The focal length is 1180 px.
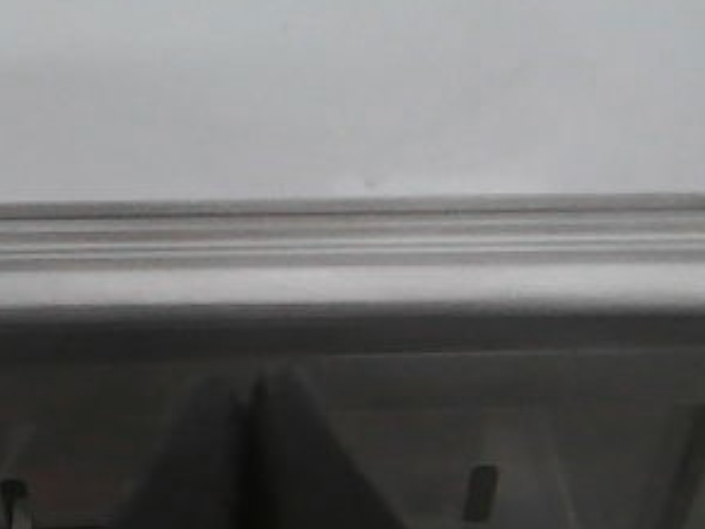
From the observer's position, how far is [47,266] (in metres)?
0.187

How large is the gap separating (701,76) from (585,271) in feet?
0.126

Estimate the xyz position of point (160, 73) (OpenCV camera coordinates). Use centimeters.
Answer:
(-3.1, -3.1, 19.0)

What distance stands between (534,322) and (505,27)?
0.048m

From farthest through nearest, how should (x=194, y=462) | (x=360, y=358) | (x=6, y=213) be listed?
(x=360, y=358) → (x=6, y=213) → (x=194, y=462)

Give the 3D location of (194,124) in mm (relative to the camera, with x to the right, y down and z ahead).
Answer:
(-26, -23, 190)

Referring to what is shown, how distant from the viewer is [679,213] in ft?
0.637

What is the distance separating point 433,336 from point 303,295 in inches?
0.91

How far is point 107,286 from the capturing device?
0.611 feet

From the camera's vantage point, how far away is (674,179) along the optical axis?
0.195 meters

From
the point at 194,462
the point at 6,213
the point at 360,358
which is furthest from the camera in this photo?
the point at 360,358

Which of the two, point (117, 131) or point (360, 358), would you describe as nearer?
point (117, 131)

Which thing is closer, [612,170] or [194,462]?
[194,462]

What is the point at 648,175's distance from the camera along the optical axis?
0.195m

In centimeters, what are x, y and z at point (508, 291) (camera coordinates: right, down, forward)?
(2.4, 0.4, 19.0)

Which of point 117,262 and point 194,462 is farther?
point 117,262

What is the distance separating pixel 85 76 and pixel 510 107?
0.070 metres

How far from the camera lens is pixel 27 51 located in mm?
189

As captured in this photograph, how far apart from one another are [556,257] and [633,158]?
0.021 m

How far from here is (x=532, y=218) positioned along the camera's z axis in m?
0.193

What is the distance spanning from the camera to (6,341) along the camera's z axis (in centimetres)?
19.2

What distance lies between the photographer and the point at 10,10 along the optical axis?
7.45 inches

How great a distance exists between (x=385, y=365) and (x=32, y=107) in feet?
0.282
